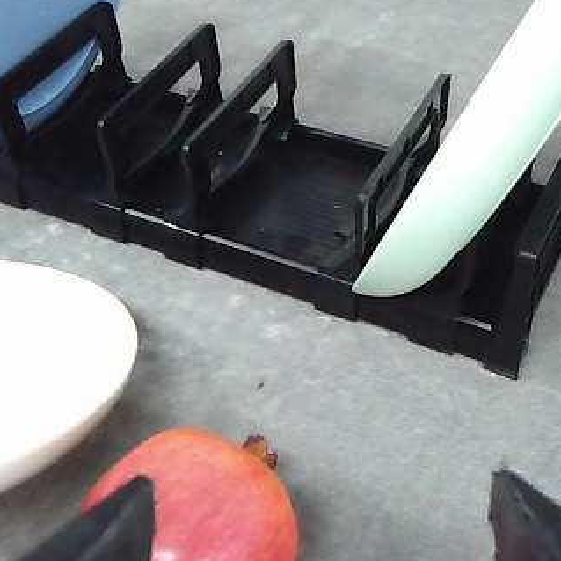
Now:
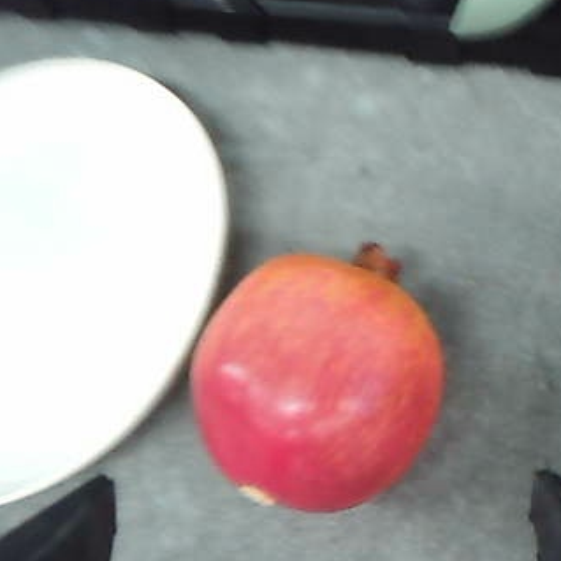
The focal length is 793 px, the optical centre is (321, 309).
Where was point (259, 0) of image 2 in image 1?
[204, 235]
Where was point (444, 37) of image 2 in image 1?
[344, 293]
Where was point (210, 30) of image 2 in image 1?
[156, 248]
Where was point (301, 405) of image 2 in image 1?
[173, 551]
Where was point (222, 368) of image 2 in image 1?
hidden
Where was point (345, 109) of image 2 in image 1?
[255, 333]
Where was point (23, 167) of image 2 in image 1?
out of view
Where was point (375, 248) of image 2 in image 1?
[260, 440]
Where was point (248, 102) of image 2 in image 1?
[175, 310]
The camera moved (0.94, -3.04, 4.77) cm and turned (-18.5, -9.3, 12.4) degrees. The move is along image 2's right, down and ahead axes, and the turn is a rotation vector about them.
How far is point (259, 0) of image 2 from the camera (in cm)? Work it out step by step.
Match in image 1: (204, 235)
Lens distortion: small
With the camera's turn undone = (204, 235) rotated by (18.5, 9.3, -12.4) degrees = (286, -21)
Parallax in x = 286 − 259 = 27 px
Pixels from centre = 286 − 321 = -35 px
Depth = (focal length × move right − pixels from centre × move ahead) / parallax = (793 × 0.94 − (-35) × 4.77) / 27 = (745.42 − (-166.95)) / 27 = 912.37 / 27 = 33.8 cm
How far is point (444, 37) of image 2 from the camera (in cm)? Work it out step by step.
Match in image 1: (344, 293)
Lens distortion: small
With the camera's turn undone = (344, 293) rotated by (18.5, 9.3, -12.4) degrees = (447, 5)
Parallax in y = 5 − 37 = -32 px
Pixels from centre = 5 − 309 = -304 px
Depth = (focal length × move down − pixels from centre × move ahead) / parallax = (793 × (-3.04) − (-304) × 4.77) / (-32) = (-2410.72 − (-1450.08)) / (-32) = -960.64 / (-32) = 30.0 cm
